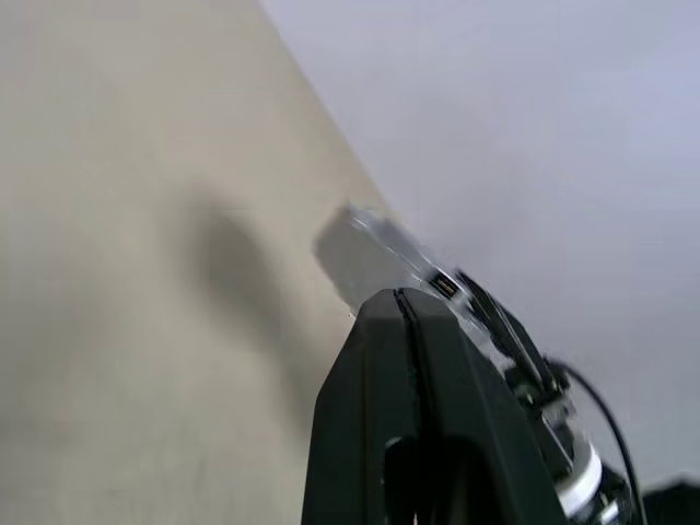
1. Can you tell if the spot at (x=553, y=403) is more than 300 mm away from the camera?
No.
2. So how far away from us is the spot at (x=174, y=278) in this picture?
Approx. 190 mm.
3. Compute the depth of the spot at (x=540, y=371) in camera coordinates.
Approx. 189 mm.
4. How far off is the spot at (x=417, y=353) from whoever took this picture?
Approx. 70 mm.
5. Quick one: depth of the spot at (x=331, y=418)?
Approx. 63 mm.
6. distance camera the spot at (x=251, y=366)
Approx. 209 mm.
